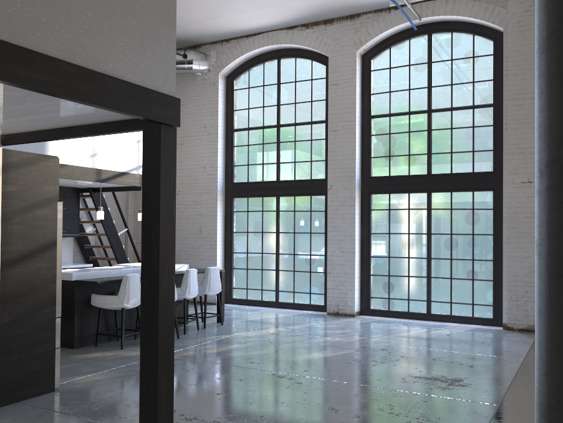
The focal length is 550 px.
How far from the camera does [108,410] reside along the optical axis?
15.0 feet

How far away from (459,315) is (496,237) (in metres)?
1.44

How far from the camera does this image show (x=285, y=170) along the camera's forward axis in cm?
1095

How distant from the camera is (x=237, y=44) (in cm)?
1123

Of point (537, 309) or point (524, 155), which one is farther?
point (524, 155)

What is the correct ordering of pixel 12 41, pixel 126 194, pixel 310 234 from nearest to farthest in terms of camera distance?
1. pixel 12 41
2. pixel 310 234
3. pixel 126 194

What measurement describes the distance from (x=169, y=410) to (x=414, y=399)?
2.35 metres

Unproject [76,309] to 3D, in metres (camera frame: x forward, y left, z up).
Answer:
(7.02, 2.59, -1.24)

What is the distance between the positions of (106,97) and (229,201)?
27.3ft

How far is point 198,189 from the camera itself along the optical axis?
1159 centimetres

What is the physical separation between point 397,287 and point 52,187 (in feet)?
21.0

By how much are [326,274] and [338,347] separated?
3.27 metres

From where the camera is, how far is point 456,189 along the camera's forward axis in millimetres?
9240

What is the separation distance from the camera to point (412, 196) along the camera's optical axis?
9.67 metres

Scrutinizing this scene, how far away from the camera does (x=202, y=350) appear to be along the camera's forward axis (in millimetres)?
6945

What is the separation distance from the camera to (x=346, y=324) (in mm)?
8932

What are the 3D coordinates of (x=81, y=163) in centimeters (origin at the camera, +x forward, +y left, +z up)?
(784, 281, 68)

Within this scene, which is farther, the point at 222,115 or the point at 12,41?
the point at 222,115

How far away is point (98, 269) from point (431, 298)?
17.9 feet

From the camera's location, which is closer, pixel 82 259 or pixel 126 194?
pixel 82 259

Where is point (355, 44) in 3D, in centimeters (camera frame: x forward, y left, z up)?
(996, -132, 299)

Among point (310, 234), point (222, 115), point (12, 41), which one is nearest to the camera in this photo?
point (12, 41)

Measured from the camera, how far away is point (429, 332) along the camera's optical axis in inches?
325
